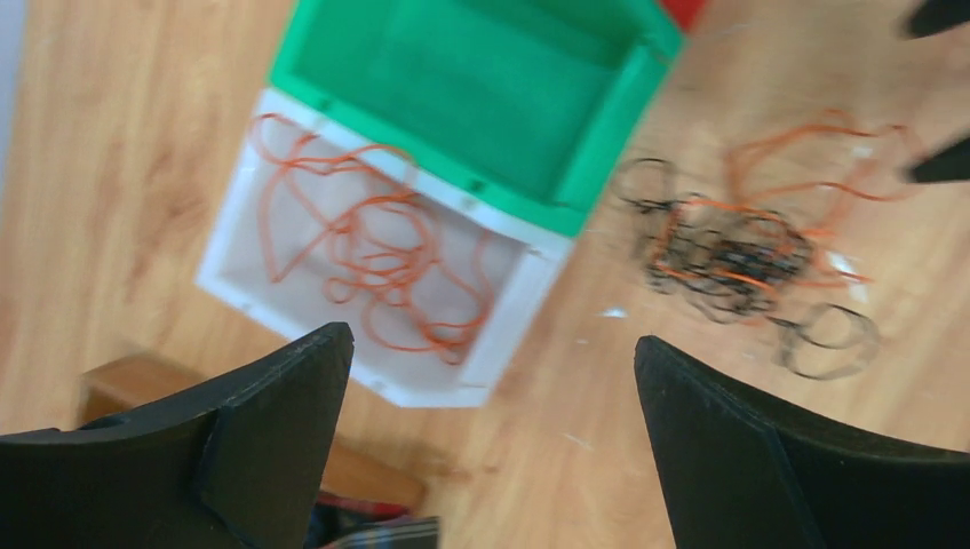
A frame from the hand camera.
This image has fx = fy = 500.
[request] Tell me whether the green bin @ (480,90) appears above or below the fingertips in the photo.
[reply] above
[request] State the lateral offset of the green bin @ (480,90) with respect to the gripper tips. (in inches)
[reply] 0.4 inches left
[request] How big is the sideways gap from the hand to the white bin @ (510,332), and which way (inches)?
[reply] 0.4 inches right
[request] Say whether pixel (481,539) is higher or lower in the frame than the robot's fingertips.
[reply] lower
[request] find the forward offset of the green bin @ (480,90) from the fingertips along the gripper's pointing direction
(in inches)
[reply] 8.2 inches
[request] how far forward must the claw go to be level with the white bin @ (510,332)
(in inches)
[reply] 3.3 inches
